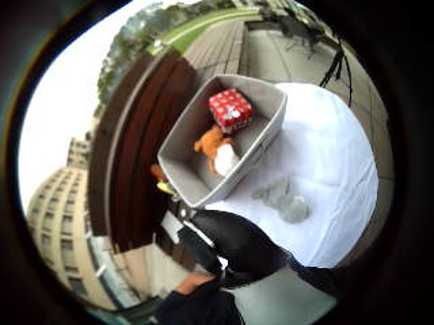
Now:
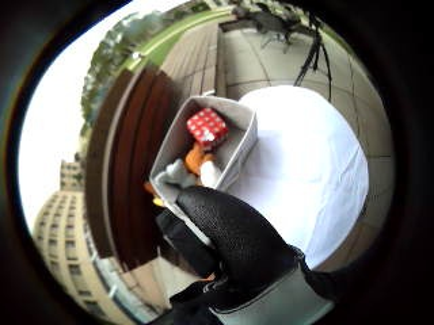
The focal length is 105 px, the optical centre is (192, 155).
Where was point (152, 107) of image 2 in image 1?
[170, 91]
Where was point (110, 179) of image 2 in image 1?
[117, 156]
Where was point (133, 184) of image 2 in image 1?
[139, 166]
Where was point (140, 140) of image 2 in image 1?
[153, 122]
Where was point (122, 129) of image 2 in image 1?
[137, 108]
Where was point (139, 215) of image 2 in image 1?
[139, 198]
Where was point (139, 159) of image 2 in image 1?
[149, 141]
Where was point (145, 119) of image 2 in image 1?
[161, 102]
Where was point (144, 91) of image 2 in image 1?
[164, 74]
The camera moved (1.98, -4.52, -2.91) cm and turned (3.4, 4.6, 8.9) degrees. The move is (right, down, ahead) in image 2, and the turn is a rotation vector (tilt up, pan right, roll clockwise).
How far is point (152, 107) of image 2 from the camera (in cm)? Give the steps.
In image 1: (170, 91)
Lens distortion: too large to triangulate
Depth: about 100.2 cm
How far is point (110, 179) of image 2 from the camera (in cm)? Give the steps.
In image 1: (117, 156)
Lens distortion: too large to triangulate
Depth: about 72.0 cm
